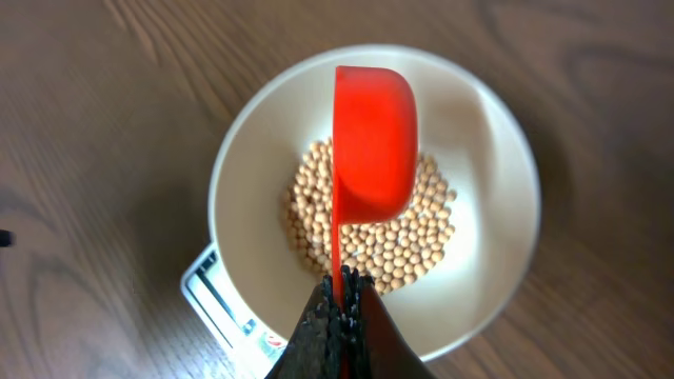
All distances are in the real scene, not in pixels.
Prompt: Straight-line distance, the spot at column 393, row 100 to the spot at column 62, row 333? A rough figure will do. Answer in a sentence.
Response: Measured point to point, the spot at column 393, row 100 and the spot at column 62, row 333 are 36 cm apart.

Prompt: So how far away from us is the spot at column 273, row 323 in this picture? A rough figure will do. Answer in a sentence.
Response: The picture puts the spot at column 273, row 323 at a depth of 17 cm.

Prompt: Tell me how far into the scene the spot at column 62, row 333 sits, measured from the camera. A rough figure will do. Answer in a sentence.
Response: The depth at the spot at column 62, row 333 is 30 cm.

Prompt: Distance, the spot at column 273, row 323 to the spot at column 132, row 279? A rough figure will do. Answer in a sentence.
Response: The actual distance between the spot at column 273, row 323 and the spot at column 132, row 279 is close to 20 cm.

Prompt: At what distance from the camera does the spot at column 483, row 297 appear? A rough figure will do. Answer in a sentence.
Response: From where the picture was taken, the spot at column 483, row 297 is about 16 cm away.

